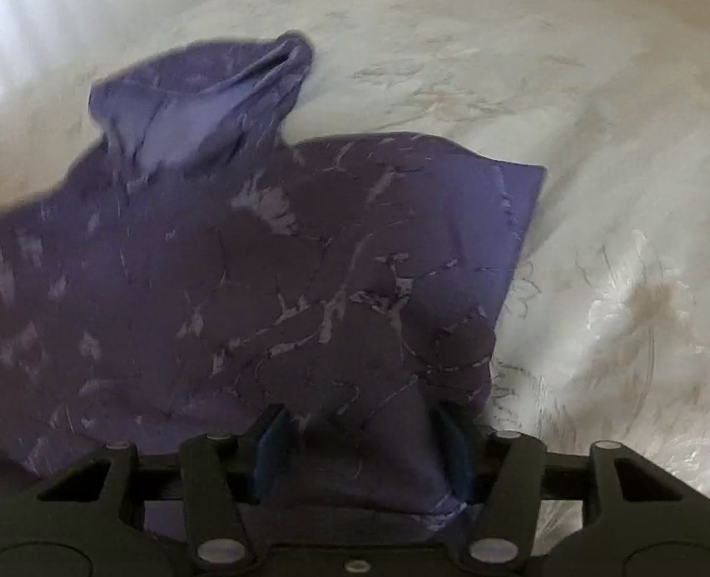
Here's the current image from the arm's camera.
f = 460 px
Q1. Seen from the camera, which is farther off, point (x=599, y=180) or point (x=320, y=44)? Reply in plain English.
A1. Point (x=320, y=44), I'd say.

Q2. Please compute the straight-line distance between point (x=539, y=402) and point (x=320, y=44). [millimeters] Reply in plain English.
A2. It comes to 444mm.

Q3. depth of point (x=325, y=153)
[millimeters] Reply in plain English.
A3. That's 230mm.

